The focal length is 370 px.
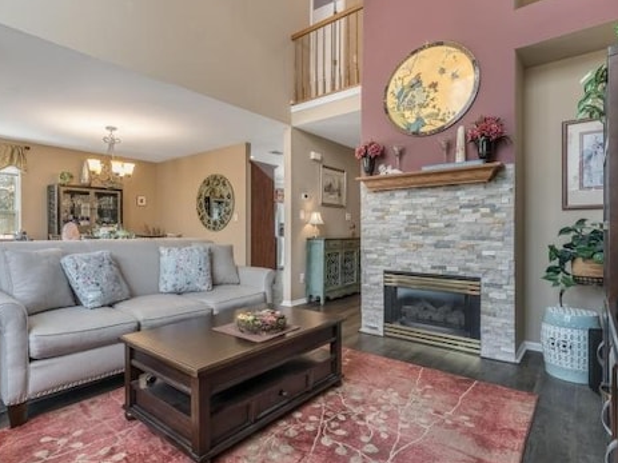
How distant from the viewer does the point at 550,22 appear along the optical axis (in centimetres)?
320

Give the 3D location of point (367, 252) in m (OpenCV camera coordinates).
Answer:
(0.58, 0.23, 3.94)

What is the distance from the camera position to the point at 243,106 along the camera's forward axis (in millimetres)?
4327

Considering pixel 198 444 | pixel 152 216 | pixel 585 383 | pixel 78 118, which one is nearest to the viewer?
pixel 198 444

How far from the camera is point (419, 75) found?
12.2 feet

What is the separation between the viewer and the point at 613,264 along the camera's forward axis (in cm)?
149

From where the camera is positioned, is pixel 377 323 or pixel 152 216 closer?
pixel 377 323

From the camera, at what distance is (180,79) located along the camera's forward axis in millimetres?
3628

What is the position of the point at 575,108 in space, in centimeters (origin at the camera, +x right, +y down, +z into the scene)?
(217, -100, 344)

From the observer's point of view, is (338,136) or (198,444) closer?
(198,444)

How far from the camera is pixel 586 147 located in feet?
11.1

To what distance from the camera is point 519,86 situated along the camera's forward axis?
3488 millimetres

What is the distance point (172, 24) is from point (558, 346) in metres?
4.25

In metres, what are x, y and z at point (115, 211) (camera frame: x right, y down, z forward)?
(-3.69, -0.38, 6.64)

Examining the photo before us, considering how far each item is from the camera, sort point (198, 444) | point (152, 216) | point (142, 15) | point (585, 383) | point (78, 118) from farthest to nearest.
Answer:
point (152, 216)
point (78, 118)
point (142, 15)
point (585, 383)
point (198, 444)

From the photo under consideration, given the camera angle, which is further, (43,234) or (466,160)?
(43,234)

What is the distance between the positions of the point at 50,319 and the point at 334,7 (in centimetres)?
662

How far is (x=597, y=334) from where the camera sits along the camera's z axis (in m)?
2.68

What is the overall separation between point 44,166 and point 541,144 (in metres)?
6.90

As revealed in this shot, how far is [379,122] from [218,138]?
277 cm

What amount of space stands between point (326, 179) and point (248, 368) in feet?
13.9

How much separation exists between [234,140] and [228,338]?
14.8ft

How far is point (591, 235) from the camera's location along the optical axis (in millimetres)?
2897
